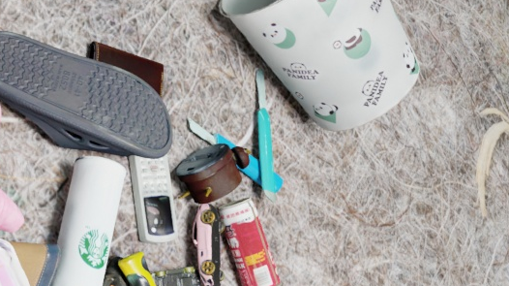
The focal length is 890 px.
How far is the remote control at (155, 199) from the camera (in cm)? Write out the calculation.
Edge pixels: (148, 157), (159, 242)
Physical size across the line of sight: about 11.5 cm
Size in the image = sqrt((159 - 148)^2 + (242 - 157)^2) = 86 px
Depth = focal length * physical size / size in the image = 890 * 11.5 / 86 = 119.0 cm
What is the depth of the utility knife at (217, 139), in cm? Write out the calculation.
Edge pixels: (188, 118), (281, 187)
Physical size across the line of sight: about 17.1 cm
Size in the image = sqrt((281 - 188)^2 + (187 - 118)^2) = 116 px
Depth = focal length * physical size / size in the image = 890 * 17.1 / 116 = 131.2 cm
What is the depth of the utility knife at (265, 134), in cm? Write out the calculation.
Edge pixels: (262, 69), (270, 200)
Physical size across the line of sight: about 19.9 cm
Size in the image = sqrt((270 - 262)^2 + (200 - 69)^2) = 131 px
Depth = focal length * physical size / size in the image = 890 * 19.9 / 131 = 135.2 cm
